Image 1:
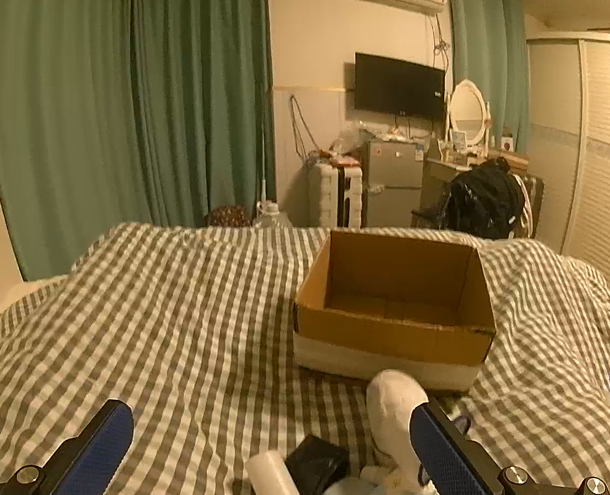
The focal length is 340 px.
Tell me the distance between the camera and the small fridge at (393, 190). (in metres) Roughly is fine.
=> 2.10 metres.
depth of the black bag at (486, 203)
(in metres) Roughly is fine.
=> Somewhere near 1.39 metres.
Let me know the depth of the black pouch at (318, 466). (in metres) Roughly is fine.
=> Approximately 0.24 metres.
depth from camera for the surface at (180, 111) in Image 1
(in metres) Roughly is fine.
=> It's about 2.09 metres away.
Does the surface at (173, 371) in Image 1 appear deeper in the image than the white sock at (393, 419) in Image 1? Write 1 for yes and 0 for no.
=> 1
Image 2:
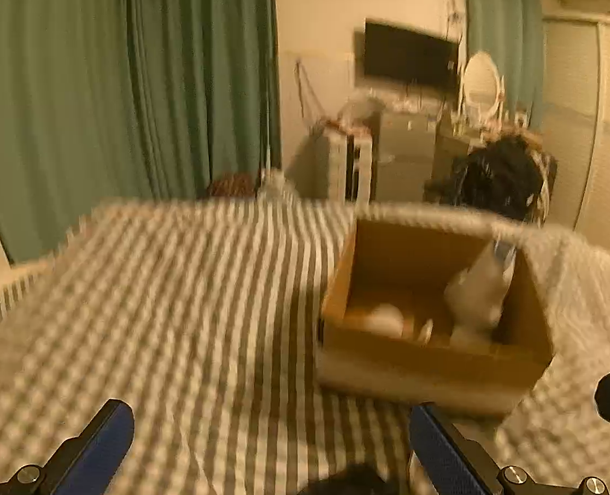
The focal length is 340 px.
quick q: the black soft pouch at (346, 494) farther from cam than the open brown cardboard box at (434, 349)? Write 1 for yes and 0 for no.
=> 0
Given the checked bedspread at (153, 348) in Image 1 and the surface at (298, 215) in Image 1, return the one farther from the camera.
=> The surface at (298, 215) in Image 1 is the more distant one.
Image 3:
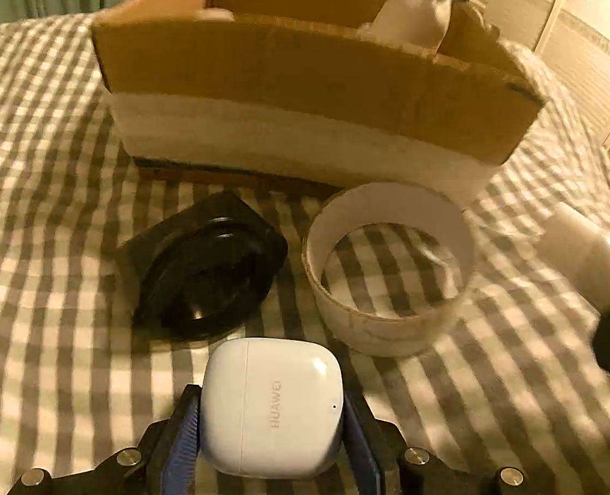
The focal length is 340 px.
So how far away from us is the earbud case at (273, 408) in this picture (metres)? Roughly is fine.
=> Approximately 0.09 metres.
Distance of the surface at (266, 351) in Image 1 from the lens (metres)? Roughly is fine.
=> I'd say 0.41 metres.
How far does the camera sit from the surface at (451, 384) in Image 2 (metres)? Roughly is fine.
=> 0.25 metres, roughly.
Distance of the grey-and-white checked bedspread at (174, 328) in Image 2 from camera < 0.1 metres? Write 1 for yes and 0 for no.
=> 0
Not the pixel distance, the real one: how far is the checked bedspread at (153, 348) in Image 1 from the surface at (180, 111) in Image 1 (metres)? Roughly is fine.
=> Around 2.16 metres, point to point.
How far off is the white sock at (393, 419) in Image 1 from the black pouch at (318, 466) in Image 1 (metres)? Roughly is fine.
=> 0.08 metres
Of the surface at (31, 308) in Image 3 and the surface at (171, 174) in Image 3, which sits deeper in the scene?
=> The surface at (171, 174) in Image 3 lies farther out.
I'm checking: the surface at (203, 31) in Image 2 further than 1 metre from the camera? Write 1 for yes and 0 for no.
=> 1
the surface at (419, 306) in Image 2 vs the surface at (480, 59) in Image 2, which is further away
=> Looks like the surface at (480, 59) in Image 2.
